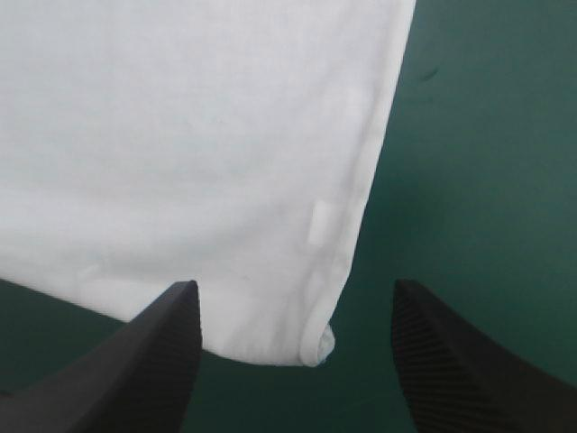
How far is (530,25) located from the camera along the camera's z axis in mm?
178

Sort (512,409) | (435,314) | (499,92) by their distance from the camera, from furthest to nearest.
(499,92) → (435,314) → (512,409)

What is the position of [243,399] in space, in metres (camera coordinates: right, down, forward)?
(-0.022, 0.104, 0.228)

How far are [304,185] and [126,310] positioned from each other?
11.0cm

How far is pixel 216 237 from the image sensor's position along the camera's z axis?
0.213 m

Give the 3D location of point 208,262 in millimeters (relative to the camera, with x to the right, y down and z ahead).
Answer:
(-38, 32, 216)

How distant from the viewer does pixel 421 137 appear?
19.2cm

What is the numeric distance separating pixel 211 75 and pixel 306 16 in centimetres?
4.9

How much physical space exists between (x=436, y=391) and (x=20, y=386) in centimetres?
24.3

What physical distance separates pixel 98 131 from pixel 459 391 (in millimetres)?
191

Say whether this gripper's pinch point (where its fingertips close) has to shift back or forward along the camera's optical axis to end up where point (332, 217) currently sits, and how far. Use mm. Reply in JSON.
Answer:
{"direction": "forward", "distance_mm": 80}

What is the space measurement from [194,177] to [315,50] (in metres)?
0.080

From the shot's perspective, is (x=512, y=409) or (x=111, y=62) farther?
(x=111, y=62)

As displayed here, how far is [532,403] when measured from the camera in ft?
0.215

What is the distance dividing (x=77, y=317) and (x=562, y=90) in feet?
0.812

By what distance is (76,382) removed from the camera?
0.240 feet

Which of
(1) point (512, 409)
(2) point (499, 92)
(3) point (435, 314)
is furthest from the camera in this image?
(2) point (499, 92)

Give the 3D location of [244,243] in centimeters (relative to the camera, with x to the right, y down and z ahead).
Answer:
(-2.0, 2.3, 21.2)

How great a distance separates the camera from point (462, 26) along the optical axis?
0.181 metres

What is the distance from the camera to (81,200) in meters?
0.220

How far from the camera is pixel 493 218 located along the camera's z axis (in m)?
0.194

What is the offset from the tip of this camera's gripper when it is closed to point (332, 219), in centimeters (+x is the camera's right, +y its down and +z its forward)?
(1.9, -2.1, 8.0)

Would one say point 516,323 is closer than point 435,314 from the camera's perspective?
No

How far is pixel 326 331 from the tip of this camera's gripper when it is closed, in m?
0.093

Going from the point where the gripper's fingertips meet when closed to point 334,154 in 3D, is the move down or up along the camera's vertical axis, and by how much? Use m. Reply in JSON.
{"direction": "up", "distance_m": 0.050}

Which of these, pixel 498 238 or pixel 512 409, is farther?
pixel 498 238

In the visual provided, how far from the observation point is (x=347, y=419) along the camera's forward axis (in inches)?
8.70
